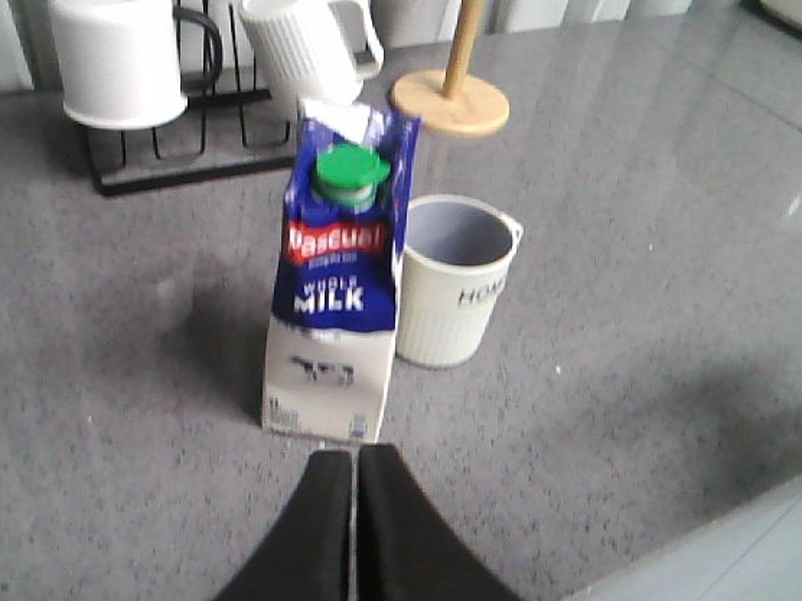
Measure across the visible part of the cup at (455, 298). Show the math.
Physical size ≈ 11.8 cm
Edges: (447, 367), (468, 198)
Apparent size = √((468 − 447)² + (367 − 198)²) = 170 px
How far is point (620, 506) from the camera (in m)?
0.434
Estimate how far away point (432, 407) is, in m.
0.474
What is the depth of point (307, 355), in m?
0.384
